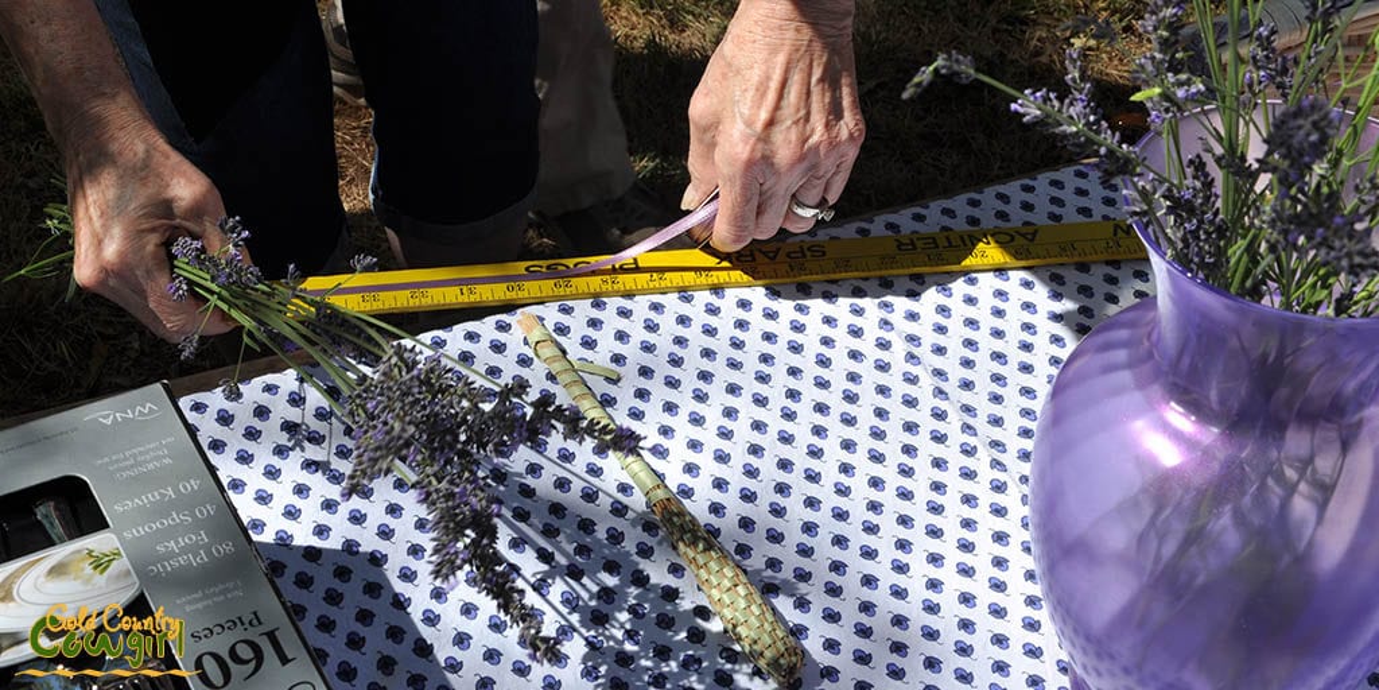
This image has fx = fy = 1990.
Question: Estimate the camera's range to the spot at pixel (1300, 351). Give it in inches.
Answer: 35.1

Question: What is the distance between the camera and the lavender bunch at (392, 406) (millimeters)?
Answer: 964

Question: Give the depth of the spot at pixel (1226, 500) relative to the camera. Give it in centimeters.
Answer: 92.4

